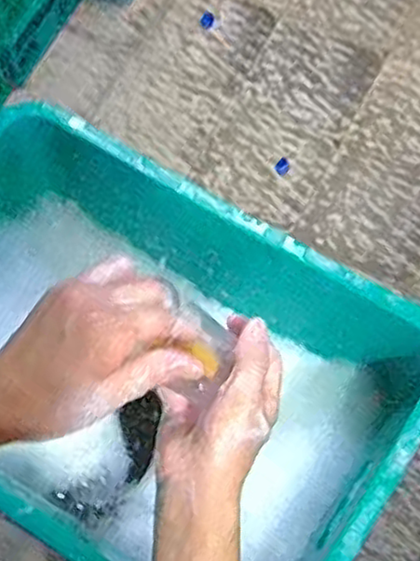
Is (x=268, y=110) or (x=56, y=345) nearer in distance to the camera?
(x=56, y=345)

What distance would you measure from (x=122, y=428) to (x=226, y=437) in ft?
1.130

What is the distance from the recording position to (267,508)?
0.732 metres

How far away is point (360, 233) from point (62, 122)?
3.759 ft

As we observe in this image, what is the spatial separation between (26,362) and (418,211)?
5.002 ft

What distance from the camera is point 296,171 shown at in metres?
1.798

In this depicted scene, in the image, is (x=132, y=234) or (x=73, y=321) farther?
(x=132, y=234)

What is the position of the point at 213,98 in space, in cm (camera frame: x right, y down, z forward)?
(0.3, -46.1, 188.7)

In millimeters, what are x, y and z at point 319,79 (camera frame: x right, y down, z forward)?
(276, -504, 1912)

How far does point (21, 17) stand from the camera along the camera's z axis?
1.778m

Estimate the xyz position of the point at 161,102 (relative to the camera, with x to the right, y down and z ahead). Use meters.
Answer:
(-0.131, -0.448, 1.865)

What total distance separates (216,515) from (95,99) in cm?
163.6

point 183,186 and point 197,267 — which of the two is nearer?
point 183,186

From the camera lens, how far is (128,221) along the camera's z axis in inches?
30.87

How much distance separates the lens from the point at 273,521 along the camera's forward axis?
27.97 inches

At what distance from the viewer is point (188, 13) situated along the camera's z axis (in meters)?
2.007

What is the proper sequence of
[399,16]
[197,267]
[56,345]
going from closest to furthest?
[56,345] → [197,267] → [399,16]

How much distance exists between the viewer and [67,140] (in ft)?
2.430

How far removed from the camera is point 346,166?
1822 millimetres

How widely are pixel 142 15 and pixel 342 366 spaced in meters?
1.511

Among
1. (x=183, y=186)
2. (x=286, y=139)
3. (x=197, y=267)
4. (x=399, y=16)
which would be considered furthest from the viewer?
(x=399, y=16)

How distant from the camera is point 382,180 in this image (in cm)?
181.3

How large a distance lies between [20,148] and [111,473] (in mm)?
373
